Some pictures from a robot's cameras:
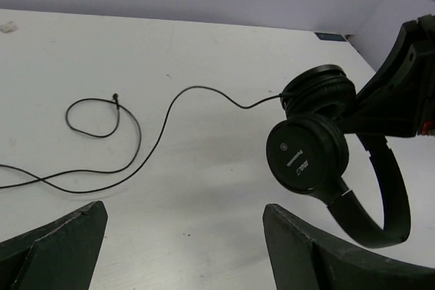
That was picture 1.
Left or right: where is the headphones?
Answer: right
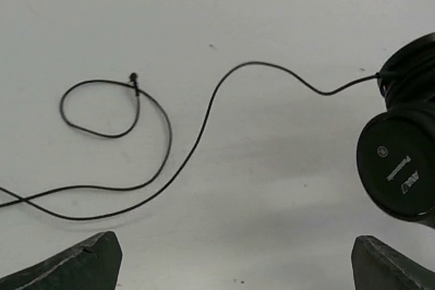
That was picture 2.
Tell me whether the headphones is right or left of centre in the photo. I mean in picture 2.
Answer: right
